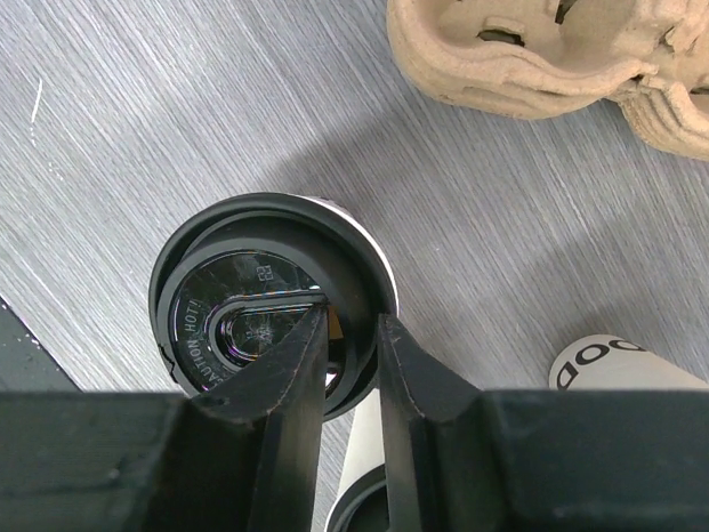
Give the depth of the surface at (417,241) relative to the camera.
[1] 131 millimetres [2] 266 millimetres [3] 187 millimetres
[2]
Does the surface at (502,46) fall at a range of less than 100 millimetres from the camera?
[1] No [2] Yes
[1]
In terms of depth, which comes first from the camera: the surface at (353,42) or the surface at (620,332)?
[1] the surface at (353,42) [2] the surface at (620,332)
[1]
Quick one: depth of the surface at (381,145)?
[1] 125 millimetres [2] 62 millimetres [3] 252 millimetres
[3]
